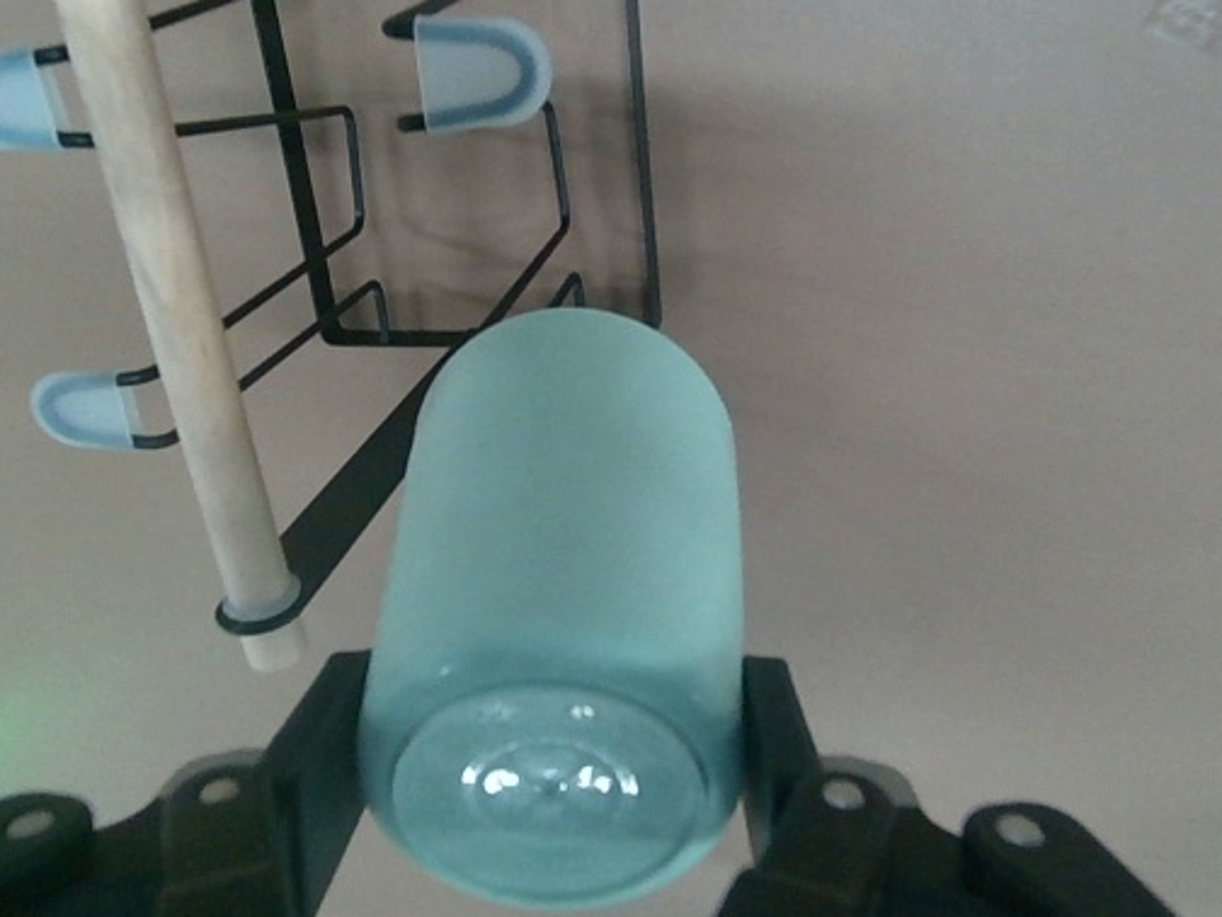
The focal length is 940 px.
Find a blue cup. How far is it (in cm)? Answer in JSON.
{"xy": [554, 678], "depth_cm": 12.6}
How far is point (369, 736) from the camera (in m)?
0.134
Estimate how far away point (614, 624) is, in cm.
13.1
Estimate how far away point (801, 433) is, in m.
0.355
